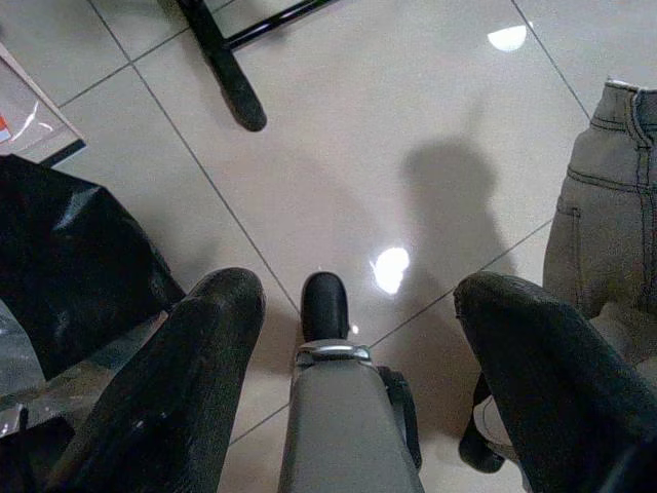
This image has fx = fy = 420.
Q: What distance is the spot at (486,148) from the camera at? I need it in meters. A rough figure will do.
A: Approx. 0.65m.
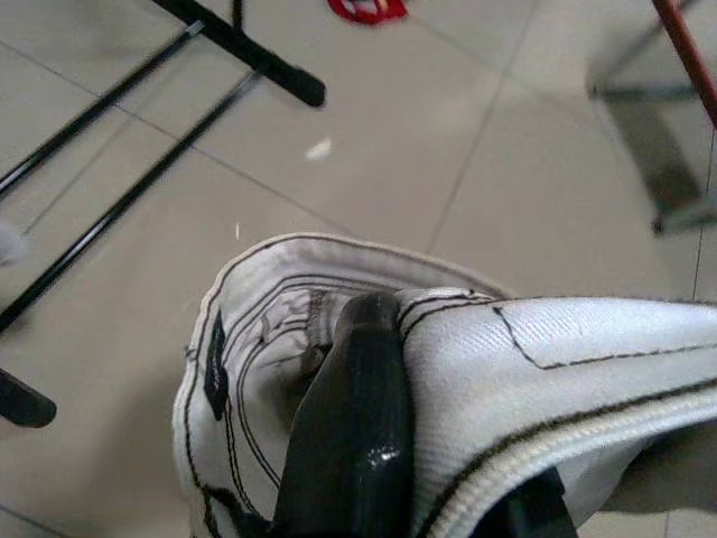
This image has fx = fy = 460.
Q: What distance is the spot at (138,318) from the camera at? I need it in meters. A rough figure will do.
A: Approx. 0.63m.
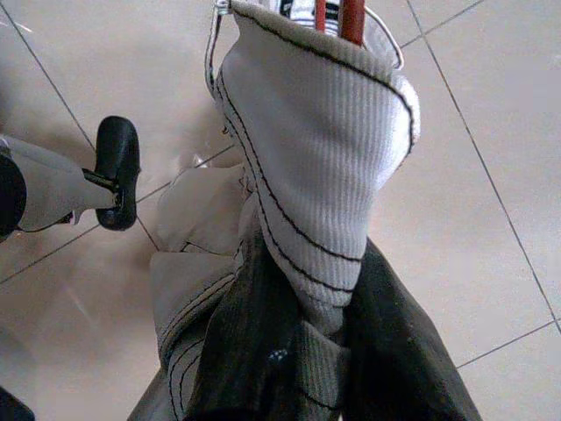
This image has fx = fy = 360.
Q: What distance is the spot at (492,148) from the camera at? I need it in meters. A rough figure will do.
A: Approx. 0.63m.
